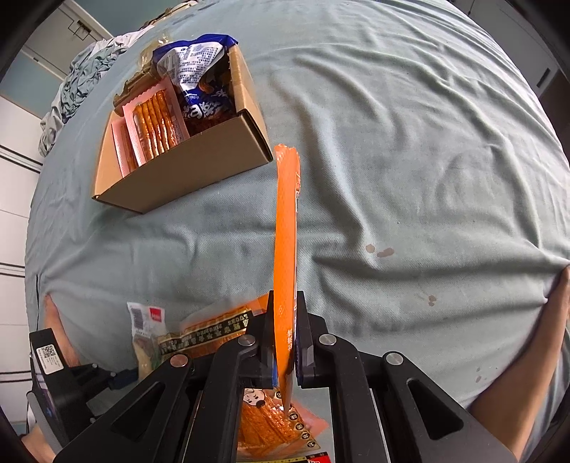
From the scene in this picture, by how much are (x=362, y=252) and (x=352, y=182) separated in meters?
0.066

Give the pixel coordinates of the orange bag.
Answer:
(210, 331)

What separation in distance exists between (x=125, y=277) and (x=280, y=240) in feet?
0.937

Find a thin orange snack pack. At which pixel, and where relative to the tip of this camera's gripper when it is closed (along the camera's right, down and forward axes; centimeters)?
(285, 228), offset (-0.1, -4.2, -4.7)

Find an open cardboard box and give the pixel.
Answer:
(200, 164)

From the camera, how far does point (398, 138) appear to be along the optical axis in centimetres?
19.2

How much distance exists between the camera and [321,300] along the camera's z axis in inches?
7.02

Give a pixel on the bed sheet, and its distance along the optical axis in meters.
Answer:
(409, 160), 0.185 meters

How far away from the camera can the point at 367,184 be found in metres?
0.190

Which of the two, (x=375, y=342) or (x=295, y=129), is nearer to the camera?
(x=375, y=342)

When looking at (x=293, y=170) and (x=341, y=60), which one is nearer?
(x=293, y=170)

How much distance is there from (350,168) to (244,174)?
0.110 metres

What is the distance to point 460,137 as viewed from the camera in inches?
6.83

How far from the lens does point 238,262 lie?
0.689 feet

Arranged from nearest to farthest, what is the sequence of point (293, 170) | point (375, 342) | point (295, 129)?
point (293, 170)
point (375, 342)
point (295, 129)

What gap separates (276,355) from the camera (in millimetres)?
74

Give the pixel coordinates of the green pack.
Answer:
[144,331]

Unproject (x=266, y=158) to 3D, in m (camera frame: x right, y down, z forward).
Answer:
(-0.020, -0.085, 0.213)

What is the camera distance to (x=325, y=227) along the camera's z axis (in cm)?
19.1

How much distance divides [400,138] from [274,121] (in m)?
0.143

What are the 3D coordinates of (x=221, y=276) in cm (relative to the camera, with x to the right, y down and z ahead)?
(-6.4, 3.5, 21.2)

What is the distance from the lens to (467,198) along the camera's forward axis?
16.0 cm
